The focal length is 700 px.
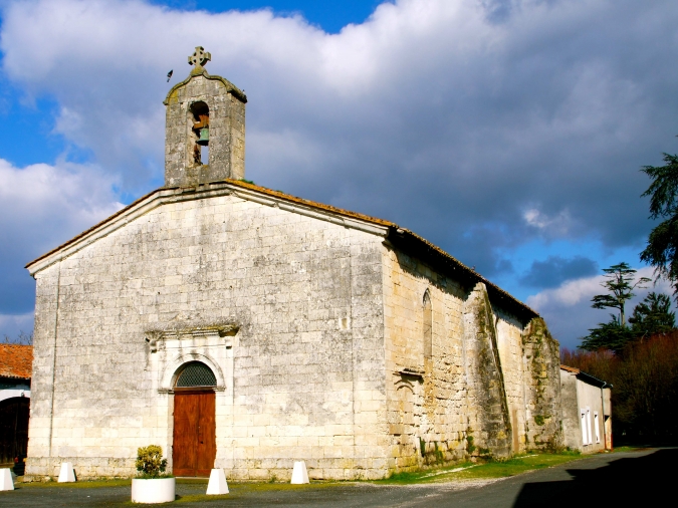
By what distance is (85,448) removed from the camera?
60.4 feet

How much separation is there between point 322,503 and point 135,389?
8.10 m

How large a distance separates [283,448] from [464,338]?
7.78 m

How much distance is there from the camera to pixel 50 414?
19.0m

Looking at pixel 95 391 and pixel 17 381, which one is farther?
pixel 17 381

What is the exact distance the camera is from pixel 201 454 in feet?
57.0

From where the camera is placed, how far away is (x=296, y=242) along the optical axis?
1720 cm

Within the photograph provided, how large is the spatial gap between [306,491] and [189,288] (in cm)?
657

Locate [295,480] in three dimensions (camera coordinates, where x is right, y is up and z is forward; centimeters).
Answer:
(-94, -492, 1527)

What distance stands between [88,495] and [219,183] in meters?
8.09

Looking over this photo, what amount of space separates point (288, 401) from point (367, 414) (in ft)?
6.48

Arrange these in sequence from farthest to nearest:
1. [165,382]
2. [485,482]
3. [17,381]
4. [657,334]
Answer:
[657,334], [17,381], [165,382], [485,482]

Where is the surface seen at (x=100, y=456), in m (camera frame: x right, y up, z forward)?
(-6.18, -5.25, 18.19)

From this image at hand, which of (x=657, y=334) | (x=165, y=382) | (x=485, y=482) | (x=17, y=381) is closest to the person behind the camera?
(x=485, y=482)

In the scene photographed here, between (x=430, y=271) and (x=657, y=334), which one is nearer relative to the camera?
(x=430, y=271)

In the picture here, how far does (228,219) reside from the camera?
715 inches

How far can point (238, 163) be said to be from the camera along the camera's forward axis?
18.8 m

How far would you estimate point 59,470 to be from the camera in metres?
18.5

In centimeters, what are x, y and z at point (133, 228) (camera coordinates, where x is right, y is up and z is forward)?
(-568, 71, 1937)

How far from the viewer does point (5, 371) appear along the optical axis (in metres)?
24.7

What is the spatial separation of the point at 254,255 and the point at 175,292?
2504mm

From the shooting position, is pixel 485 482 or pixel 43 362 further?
pixel 43 362

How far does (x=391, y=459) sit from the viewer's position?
15523 millimetres
